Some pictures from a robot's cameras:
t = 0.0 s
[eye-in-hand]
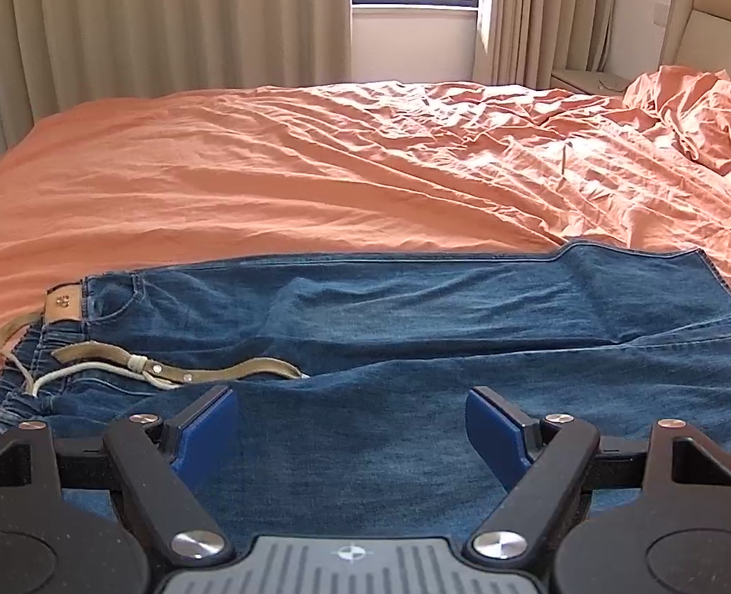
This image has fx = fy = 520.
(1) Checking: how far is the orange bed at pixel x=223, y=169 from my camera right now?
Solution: Around 82.7cm
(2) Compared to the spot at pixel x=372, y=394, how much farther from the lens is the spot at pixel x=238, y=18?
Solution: Around 110.3cm
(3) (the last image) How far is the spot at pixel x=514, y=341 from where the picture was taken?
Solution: Around 54.3cm
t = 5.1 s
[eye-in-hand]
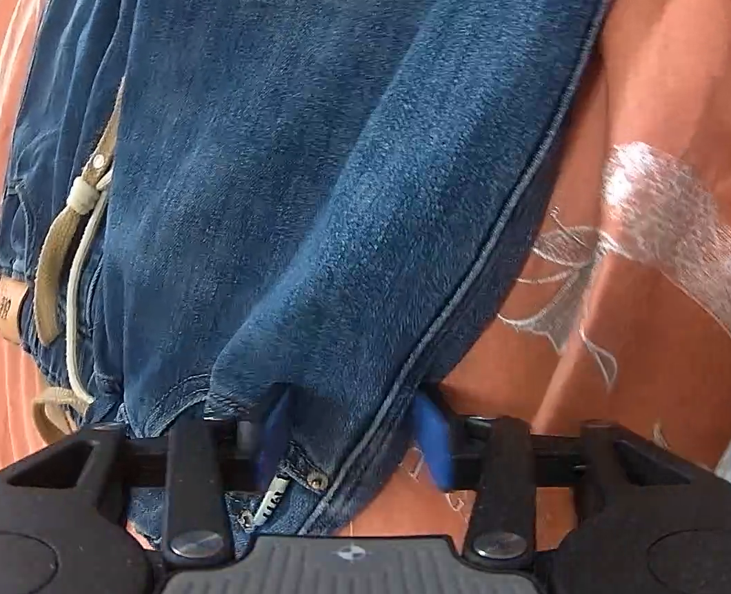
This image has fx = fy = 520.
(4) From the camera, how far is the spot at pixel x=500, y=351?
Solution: Around 13.9cm
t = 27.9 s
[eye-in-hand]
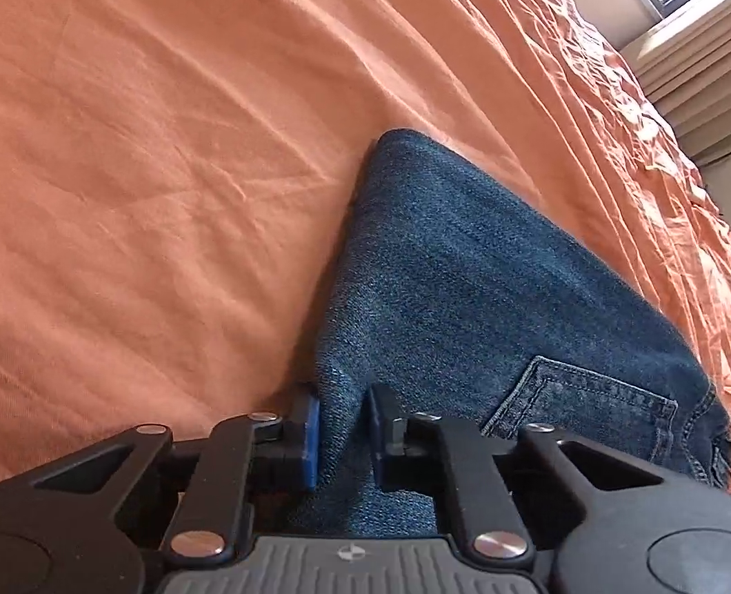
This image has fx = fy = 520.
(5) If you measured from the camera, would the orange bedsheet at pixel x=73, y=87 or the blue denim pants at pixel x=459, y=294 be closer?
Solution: The orange bedsheet
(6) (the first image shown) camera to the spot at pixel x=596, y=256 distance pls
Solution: Around 66.8cm
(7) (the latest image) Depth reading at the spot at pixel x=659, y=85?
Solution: Around 142.0cm
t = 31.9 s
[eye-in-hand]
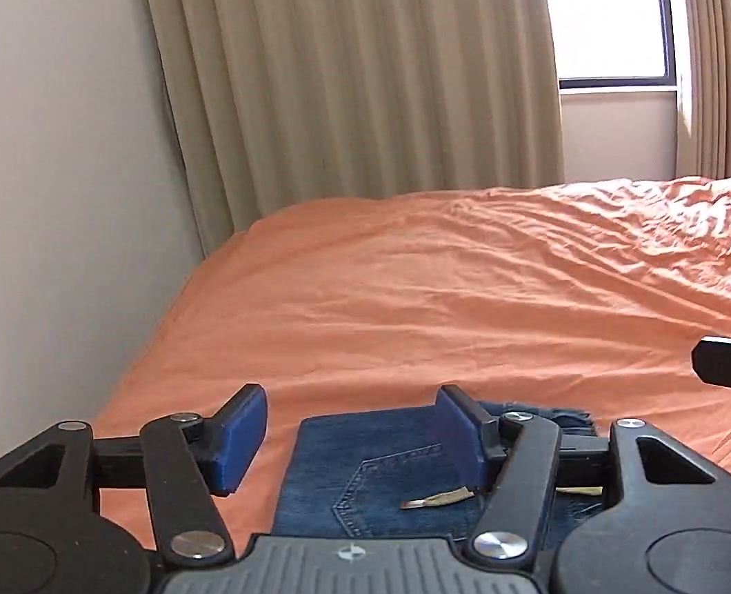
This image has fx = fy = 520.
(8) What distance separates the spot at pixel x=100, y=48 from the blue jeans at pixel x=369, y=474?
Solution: Around 139.5cm
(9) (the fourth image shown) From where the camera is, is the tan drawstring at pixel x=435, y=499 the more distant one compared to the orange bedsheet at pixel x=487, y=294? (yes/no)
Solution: No
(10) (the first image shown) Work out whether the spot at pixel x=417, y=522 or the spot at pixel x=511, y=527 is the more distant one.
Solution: The spot at pixel x=417, y=522
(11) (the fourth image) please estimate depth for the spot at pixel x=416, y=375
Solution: Around 64.6cm
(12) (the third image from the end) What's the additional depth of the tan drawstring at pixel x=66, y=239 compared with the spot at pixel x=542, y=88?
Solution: Around 14.4cm
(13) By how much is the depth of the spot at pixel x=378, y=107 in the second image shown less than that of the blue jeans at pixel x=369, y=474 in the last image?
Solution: 36.6cm
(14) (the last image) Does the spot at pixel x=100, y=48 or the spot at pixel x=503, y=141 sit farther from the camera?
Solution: The spot at pixel x=503, y=141
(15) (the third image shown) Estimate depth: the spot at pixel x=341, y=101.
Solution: Around 22.0cm
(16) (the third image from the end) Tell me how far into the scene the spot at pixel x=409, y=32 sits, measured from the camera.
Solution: Around 14.3cm
